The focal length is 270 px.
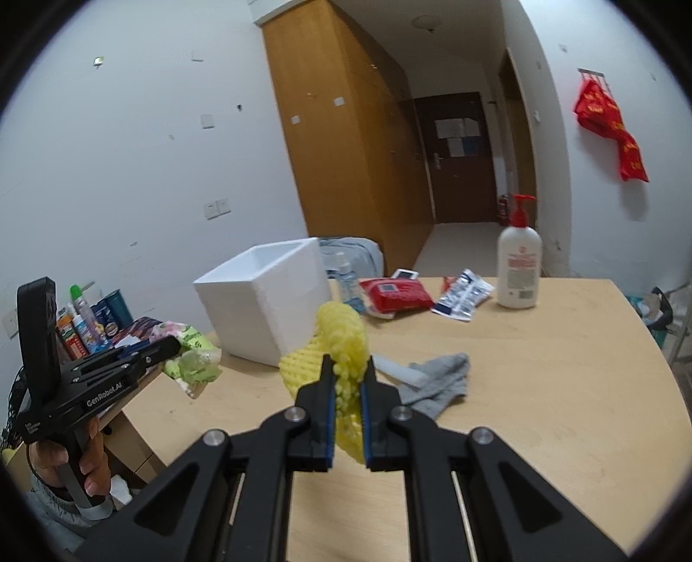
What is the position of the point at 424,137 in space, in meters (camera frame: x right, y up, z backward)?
(1.163, 2.361, -3.375)

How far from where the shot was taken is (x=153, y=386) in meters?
0.418

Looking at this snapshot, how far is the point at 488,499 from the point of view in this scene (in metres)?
0.042

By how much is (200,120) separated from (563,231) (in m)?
2.259

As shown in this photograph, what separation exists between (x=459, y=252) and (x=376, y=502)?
284.9 centimetres

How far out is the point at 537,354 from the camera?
0.301 meters

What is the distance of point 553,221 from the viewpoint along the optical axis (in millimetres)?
1415

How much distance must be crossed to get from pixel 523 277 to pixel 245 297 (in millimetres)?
443

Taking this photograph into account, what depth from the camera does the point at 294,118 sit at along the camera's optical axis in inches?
62.34

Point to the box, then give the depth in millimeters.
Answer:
[264,298], 358 millimeters

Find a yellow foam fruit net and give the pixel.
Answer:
[337,342]

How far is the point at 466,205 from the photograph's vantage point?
142.20 inches

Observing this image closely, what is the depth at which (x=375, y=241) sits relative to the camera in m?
1.827

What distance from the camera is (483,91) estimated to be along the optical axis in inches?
101.82

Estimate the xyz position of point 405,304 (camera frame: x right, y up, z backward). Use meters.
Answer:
(0.104, -0.019, -0.462)

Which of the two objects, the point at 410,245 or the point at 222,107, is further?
the point at 410,245

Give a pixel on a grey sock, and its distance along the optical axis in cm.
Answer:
(436, 384), 29.3 cm

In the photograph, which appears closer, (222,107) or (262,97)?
(222,107)

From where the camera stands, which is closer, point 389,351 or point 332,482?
point 332,482

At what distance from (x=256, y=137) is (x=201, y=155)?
0.484m
